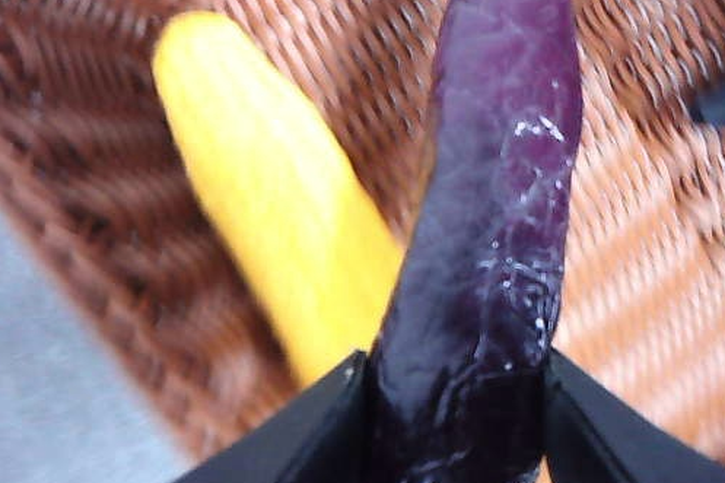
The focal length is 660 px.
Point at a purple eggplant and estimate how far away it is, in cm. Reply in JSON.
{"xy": [452, 454], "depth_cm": 10.2}
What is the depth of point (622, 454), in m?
0.081
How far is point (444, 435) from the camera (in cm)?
10.2
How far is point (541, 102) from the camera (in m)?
0.123
